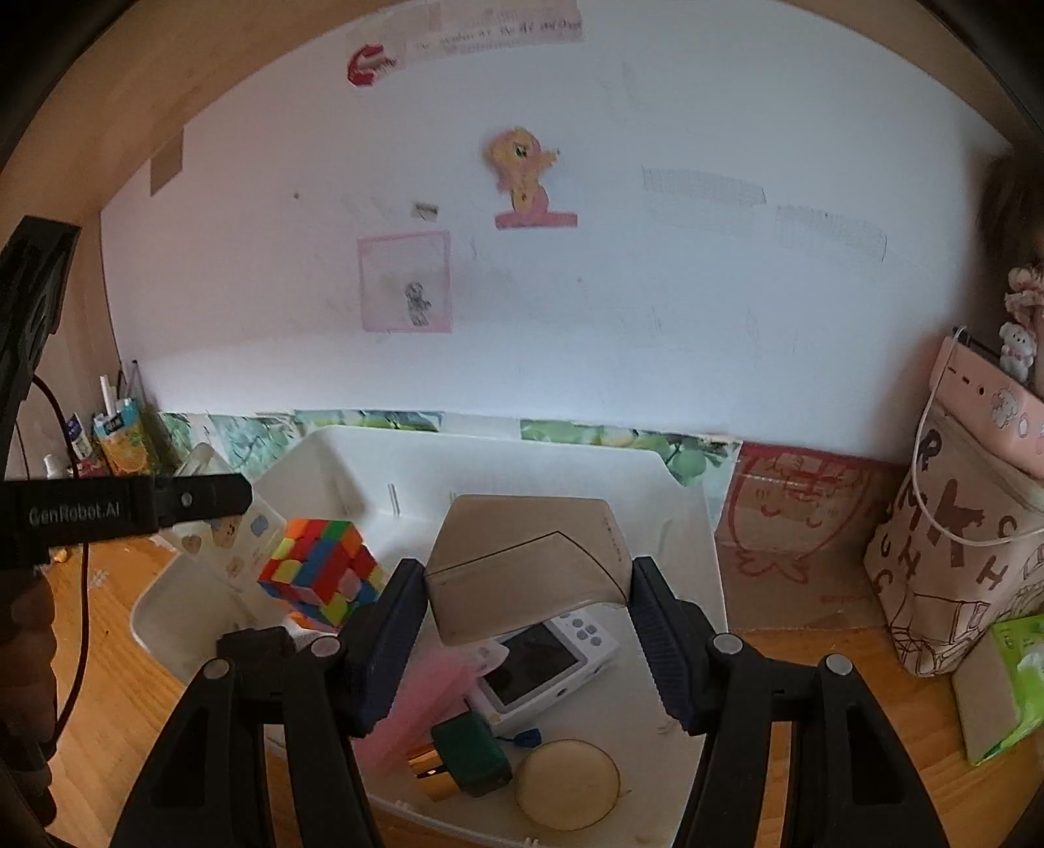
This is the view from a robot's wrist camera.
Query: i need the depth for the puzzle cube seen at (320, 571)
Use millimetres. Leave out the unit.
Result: 197
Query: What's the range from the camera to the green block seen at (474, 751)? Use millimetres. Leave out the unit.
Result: 148
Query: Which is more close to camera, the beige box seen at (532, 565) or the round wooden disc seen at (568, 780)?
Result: beige box
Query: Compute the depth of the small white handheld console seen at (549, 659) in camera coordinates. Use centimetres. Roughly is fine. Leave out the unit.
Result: 21
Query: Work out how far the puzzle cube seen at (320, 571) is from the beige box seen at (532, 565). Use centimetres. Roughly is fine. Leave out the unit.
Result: 15
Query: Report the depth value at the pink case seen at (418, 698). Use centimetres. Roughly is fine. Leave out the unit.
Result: 18
